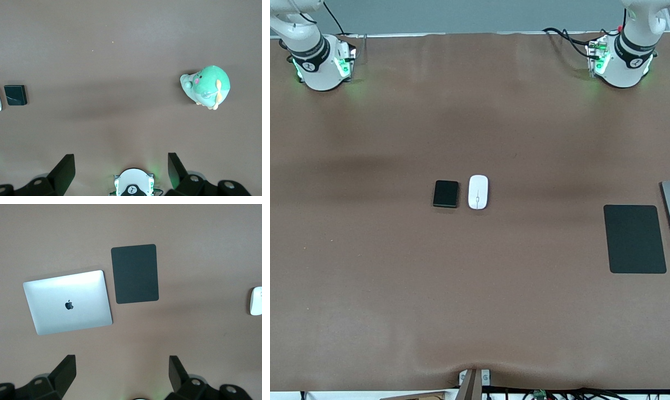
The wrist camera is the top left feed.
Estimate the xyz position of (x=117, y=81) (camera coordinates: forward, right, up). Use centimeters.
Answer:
(62.7, -5.8, 6.6)

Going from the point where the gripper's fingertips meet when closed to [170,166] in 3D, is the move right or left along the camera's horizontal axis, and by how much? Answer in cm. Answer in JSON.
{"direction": "right", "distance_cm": 4.7}

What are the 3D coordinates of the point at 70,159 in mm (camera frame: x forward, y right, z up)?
(142, -56, -55)

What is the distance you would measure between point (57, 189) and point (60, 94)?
59.0 centimetres

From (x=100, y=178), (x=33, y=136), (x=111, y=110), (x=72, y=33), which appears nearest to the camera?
(x=72, y=33)

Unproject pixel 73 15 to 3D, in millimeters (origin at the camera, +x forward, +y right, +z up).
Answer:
(563, -210, 298)

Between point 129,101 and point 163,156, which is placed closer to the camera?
point 129,101

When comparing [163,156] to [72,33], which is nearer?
[72,33]

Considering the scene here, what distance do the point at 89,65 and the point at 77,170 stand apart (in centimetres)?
50.2

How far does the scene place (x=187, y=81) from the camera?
20.96 inches

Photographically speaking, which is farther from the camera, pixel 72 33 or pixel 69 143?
pixel 69 143

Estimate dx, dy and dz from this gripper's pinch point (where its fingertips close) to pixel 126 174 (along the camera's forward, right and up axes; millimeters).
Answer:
(560, -13, -289)

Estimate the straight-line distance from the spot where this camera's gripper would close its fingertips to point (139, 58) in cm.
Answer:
48.6

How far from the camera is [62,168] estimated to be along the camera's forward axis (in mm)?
122

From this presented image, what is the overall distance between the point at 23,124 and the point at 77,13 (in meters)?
0.522

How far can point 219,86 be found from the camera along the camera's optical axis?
43.8 centimetres

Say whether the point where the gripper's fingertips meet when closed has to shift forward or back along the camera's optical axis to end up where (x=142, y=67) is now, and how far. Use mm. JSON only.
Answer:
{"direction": "forward", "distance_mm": 446}

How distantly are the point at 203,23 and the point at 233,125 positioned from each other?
43.5cm

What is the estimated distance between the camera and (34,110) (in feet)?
2.203

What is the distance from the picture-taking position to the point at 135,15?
0.557 m

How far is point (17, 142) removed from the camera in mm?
718

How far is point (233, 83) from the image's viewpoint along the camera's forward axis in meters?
0.615

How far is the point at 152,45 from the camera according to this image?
1.917ft

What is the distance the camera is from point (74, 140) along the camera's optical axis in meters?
0.707

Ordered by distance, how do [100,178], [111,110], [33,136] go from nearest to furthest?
[111,110]
[33,136]
[100,178]

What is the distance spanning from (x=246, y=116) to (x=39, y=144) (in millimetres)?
914

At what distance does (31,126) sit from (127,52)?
0.525 meters
